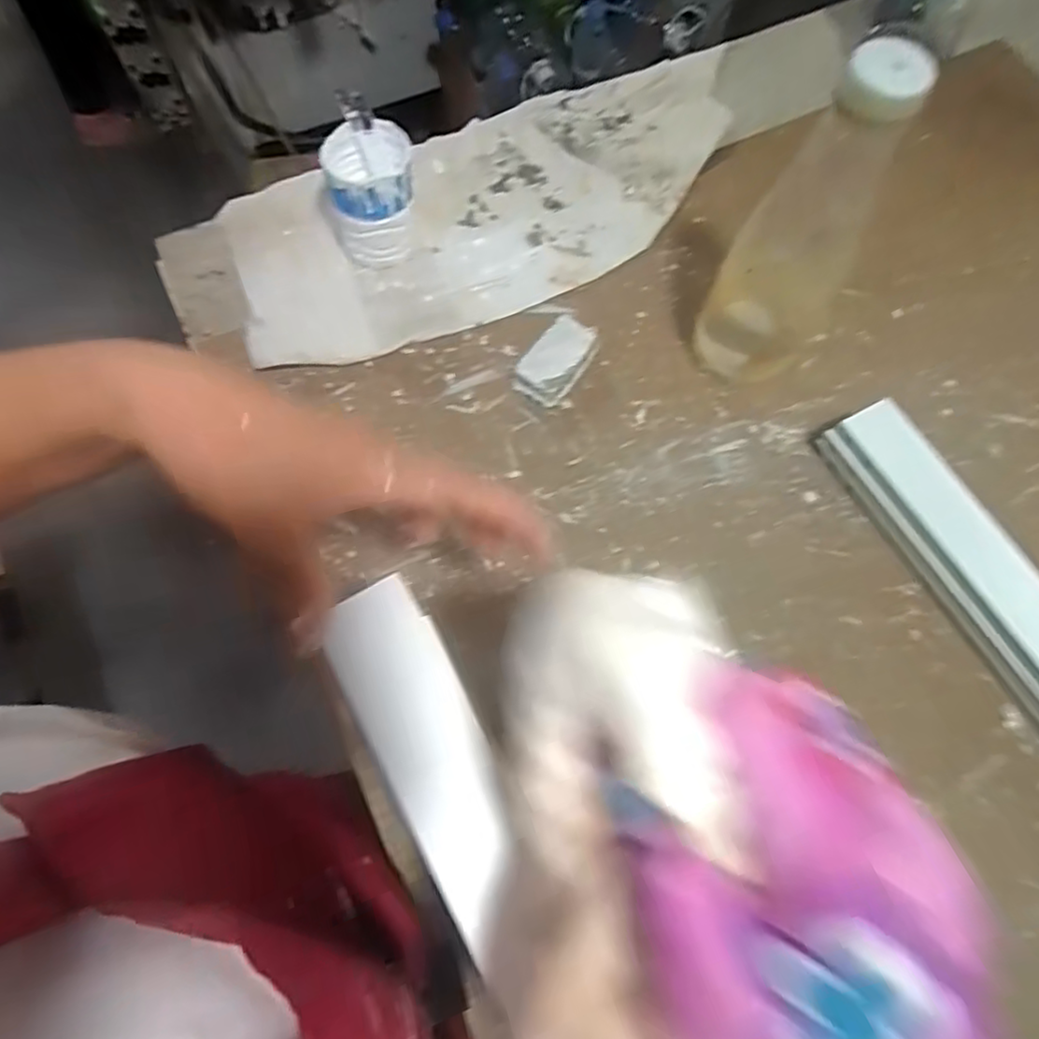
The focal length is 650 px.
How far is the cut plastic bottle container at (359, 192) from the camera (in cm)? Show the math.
Endpoints: (375, 118), (375, 267)
Actual size ≈ 11.6 cm
Size in pixels = 267 - 118 = 149 px
Distance = focal length × actual size / size in pixels = 650 × 11.6 / 149 = 50.6 cm
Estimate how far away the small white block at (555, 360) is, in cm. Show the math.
Endpoints: (581, 323), (529, 397)
Actual size ≈ 6.8 cm
Size in pixels = √((581 - 529)² + (397 - 323)²) = 90 px
Distance = focal length × actual size / size in pixels = 650 × 6.8 / 90 = 49.1 cm
